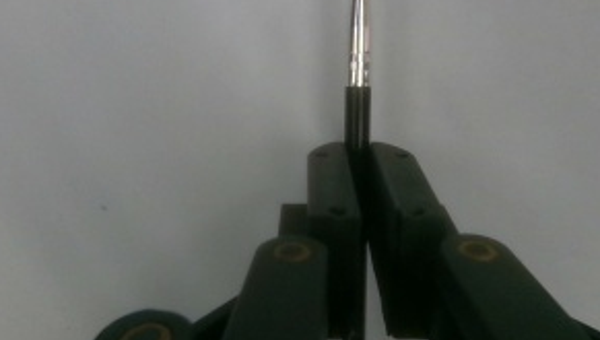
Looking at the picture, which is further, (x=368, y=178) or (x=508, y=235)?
(x=508, y=235)

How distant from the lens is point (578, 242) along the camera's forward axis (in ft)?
0.41

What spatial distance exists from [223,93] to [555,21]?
9.2 cm

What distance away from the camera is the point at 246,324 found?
0.06m

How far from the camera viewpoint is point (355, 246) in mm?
77

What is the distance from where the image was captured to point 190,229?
0.13m

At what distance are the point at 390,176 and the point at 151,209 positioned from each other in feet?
0.24

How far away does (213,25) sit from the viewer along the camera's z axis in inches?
4.70

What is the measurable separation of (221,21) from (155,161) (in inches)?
1.67

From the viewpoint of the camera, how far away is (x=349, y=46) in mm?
117

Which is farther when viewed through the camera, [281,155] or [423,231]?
[281,155]

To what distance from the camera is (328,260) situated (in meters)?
0.08

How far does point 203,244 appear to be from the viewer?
12.8 cm

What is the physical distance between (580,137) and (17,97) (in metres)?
0.15

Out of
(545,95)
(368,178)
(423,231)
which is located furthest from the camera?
(545,95)

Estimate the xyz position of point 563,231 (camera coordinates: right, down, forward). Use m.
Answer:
(0.074, 0.017, 0.123)

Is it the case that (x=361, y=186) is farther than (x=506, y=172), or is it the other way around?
(x=506, y=172)

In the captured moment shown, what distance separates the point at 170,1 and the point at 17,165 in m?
0.06

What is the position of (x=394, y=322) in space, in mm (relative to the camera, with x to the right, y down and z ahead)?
(17, 26, 79)

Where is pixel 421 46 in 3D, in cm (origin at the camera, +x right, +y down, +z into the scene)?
(3.3, -3.3, 11.8)

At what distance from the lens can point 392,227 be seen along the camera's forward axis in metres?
0.08

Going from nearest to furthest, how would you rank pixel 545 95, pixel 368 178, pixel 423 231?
pixel 423 231, pixel 368 178, pixel 545 95
